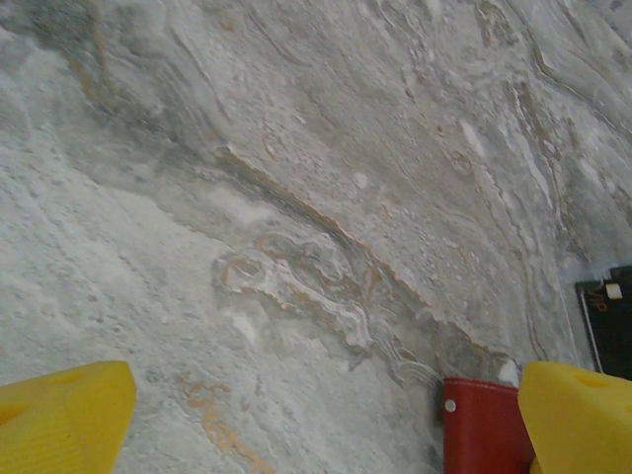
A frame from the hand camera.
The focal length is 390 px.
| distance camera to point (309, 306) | 22.1 cm. |
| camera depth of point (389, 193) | 25.8 cm. |
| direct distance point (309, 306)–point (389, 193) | 9.4 cm. |
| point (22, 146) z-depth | 17.2 cm. |
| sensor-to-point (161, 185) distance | 19.5 cm. |
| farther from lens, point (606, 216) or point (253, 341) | Point (606, 216). |
